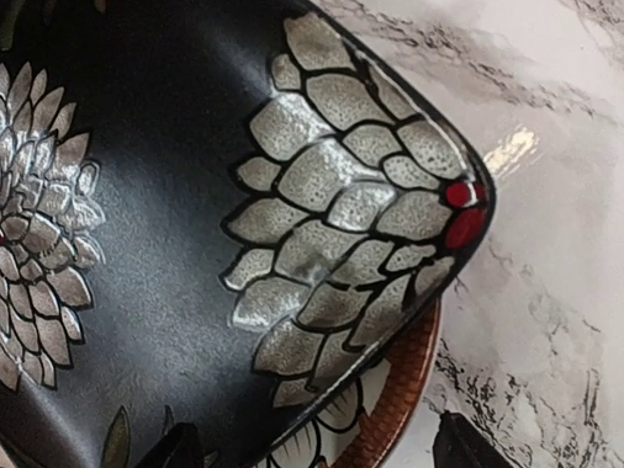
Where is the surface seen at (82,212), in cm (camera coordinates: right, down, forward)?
(-7.6, -0.7, 12.7)

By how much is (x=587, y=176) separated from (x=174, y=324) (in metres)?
0.140

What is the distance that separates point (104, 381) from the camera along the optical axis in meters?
0.127

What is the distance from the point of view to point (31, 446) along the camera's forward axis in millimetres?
129

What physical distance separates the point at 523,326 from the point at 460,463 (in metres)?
0.064

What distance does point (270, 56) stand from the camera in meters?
0.103

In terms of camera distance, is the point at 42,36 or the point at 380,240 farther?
the point at 42,36

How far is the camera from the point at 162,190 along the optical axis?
11.9 cm

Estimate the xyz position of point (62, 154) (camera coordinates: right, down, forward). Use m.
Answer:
(-0.087, -0.027, 0.129)

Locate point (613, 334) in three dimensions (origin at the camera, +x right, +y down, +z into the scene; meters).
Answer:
(0.103, 0.034, 0.117)

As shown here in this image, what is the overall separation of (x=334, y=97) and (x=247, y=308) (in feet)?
0.192

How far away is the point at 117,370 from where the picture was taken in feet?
0.410

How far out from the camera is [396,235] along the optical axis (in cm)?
9.4

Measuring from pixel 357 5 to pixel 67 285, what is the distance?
0.147 metres

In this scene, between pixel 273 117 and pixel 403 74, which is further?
pixel 403 74

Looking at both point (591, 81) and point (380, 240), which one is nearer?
point (380, 240)

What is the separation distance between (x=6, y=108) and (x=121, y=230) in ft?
0.264

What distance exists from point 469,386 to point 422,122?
0.091 meters

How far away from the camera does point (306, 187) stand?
4.18 inches

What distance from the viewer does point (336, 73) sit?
0.315 ft

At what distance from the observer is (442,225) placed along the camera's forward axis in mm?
88
